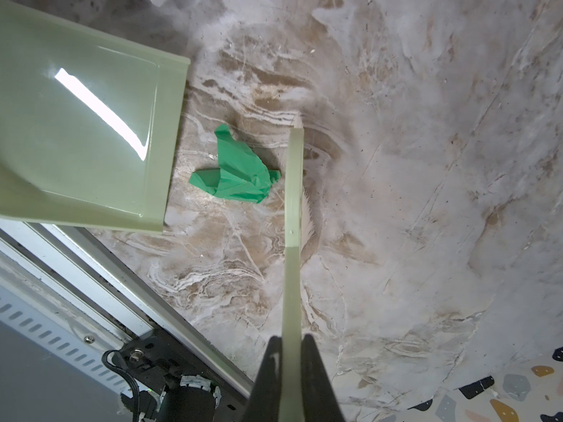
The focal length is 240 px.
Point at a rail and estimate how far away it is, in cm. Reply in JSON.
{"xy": [103, 266], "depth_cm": 22.8}
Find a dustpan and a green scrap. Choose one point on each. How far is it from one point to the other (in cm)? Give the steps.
Dustpan: pixel (65, 122), depth ≈ 16.8 cm
Green scrap: pixel (238, 177), depth ≈ 17.6 cm
Gap across the image ≈ 12.4 cm
Depth gap = 17.6 - 16.8 = 0.8 cm
Distance = sqrt(gap across the image^2 + depth gap^2) = sqrt(12.4^2 + 0.8^2) = 12.4 cm
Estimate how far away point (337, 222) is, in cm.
22.6
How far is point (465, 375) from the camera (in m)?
0.352
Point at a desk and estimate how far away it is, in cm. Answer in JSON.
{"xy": [436, 185], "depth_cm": 21.8}
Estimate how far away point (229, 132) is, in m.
0.181
